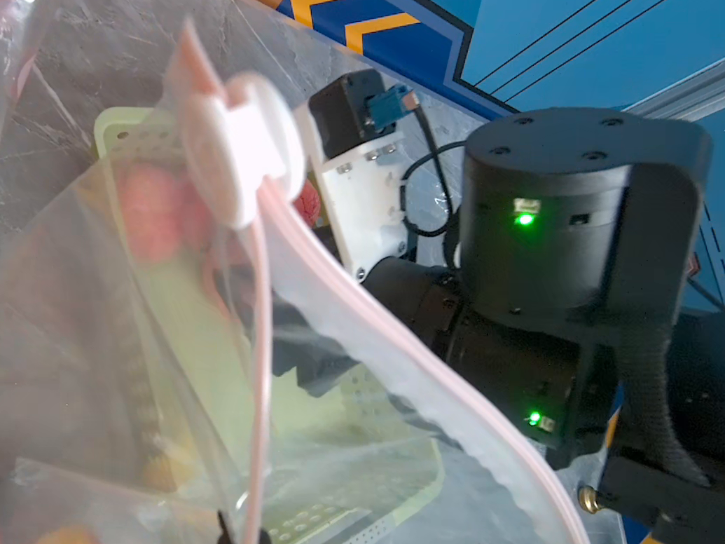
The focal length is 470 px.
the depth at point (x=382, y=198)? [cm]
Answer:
25.9 centimetres
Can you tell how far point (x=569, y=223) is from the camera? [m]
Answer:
0.167 metres
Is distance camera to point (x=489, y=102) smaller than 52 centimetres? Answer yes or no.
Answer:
no
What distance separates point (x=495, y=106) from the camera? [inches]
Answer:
31.7 inches
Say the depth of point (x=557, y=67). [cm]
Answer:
74.9 centimetres
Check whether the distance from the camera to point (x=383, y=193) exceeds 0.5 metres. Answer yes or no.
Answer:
no
